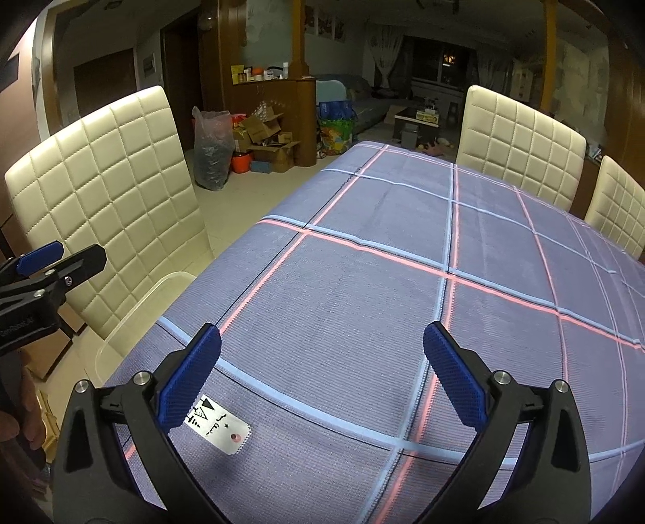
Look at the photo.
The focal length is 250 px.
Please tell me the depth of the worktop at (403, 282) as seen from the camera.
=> about 22.0 cm
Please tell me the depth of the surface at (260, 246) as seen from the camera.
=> about 25.4 cm
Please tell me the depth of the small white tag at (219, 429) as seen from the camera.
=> about 12.3 cm
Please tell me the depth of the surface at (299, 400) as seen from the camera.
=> about 14.4 cm
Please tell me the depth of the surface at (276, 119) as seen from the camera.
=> about 199.5 cm
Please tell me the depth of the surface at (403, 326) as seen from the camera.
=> about 18.6 cm
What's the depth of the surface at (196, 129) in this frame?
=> about 177.1 cm
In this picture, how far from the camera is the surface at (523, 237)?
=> about 27.8 cm
